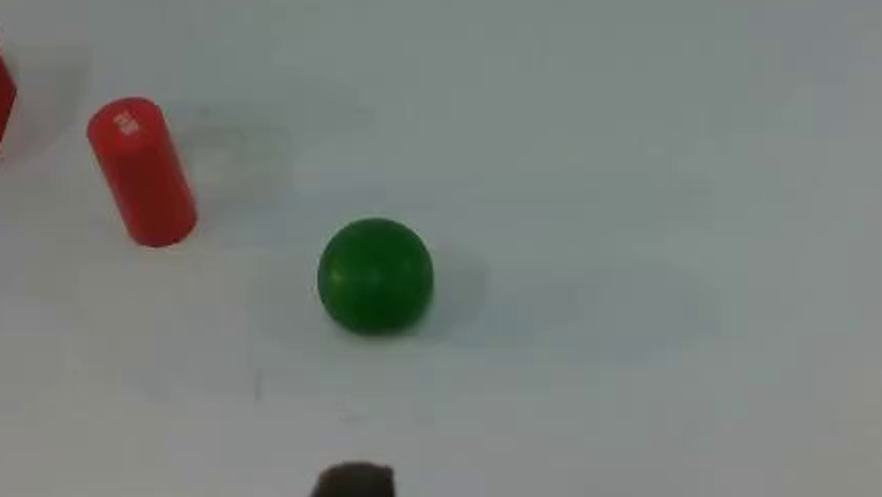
Should the operator aim the camera further left or right to frame the red cylinder at (145,174) in the middle?
=> Left
Explaining to a person looking back at the camera: is the green ball on their right or left relative to the red cylinder at (145,174)?
=> Left
Reading the picture downward from its upper edge, which comes last, the red cylinder at (145,174) or the green ball?
=> The green ball
Which of the red cylinder at (145,174) or the green ball leaves more empty space between itself and the top of the image?
=> The green ball
